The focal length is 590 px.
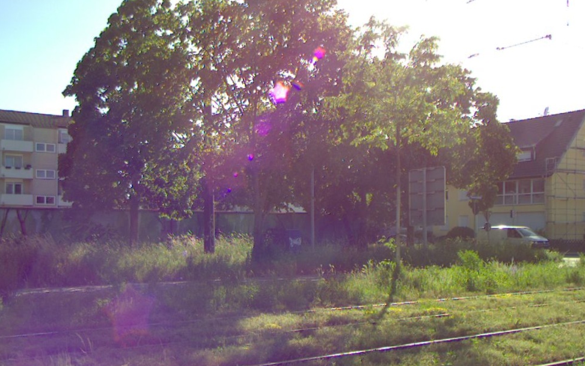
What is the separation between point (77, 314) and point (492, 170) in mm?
33699

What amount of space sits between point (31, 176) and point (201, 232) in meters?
38.0

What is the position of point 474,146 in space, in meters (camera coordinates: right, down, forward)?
(11.04, -2.08, 38.82)

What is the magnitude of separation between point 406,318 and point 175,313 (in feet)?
12.1

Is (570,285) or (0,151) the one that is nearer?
(570,285)

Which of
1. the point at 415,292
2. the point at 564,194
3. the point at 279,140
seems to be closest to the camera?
the point at 415,292

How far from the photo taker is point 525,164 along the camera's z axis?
55.3 metres

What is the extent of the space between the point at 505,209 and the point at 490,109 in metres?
18.3

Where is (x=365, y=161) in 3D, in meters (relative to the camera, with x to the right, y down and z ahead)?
(3.85, -1.10, 33.48)

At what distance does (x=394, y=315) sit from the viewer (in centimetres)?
1009

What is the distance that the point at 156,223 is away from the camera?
101ft

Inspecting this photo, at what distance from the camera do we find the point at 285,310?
10501mm

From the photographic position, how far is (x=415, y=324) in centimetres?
893

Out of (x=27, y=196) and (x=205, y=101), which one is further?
(x=27, y=196)

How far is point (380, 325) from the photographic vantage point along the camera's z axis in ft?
28.5

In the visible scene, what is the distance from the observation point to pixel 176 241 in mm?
27399

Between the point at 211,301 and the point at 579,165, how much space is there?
53799mm

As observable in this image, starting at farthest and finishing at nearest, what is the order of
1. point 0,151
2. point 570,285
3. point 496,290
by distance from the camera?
point 0,151 → point 570,285 → point 496,290

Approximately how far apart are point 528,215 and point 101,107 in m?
40.5

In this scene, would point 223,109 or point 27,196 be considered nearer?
point 223,109

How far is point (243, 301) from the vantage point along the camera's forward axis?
10703 millimetres

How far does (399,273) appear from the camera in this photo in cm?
1454

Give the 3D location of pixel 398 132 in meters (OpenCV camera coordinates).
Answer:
(2.79, -1.29, 16.64)
